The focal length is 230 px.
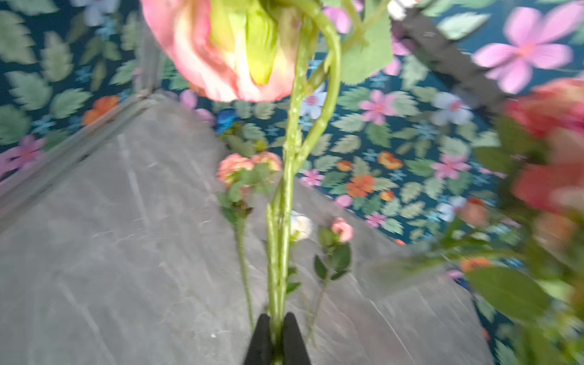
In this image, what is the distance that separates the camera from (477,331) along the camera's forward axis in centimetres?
72.7

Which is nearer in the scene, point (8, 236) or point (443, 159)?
point (8, 236)

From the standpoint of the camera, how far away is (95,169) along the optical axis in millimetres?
368

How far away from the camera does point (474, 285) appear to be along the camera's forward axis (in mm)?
196

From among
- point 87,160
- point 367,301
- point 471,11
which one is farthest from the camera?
point 367,301

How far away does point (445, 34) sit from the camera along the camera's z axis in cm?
40.8

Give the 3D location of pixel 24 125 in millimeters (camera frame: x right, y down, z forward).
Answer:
(-394, -79, 326)

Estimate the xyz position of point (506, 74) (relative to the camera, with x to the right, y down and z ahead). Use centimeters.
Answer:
(39.2, -18.4, 45.4)

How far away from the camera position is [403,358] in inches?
19.94

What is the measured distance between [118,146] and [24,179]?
0.131 meters

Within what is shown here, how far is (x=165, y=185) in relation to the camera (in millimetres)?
419

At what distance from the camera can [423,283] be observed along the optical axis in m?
0.707

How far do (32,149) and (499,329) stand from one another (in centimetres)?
125.6

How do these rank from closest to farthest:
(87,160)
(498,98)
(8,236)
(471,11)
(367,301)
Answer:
(8,236)
(87,160)
(471,11)
(498,98)
(367,301)

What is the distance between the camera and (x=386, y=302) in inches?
22.60

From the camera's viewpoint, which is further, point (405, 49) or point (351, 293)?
point (351, 293)

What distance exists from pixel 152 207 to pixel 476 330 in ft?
3.156

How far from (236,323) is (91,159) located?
0.349 m

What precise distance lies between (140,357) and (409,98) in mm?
616

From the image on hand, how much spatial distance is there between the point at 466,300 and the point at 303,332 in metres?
0.697

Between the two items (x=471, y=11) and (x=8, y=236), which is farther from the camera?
(x=471, y=11)

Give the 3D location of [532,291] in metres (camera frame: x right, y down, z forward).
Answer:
(0.173, 0.074, 0.172)

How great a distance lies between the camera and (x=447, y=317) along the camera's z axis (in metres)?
0.682
